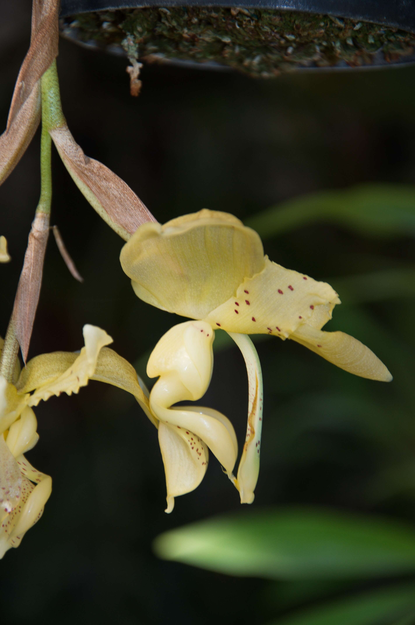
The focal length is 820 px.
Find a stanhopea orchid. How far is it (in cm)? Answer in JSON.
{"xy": [237, 306], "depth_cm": 25.2}
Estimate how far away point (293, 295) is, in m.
0.25
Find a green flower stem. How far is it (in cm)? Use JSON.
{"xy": [47, 125], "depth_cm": 25.4}
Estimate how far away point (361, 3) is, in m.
0.27
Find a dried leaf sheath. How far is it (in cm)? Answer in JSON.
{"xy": [30, 281], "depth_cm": 25.2}
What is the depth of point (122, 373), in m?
0.26
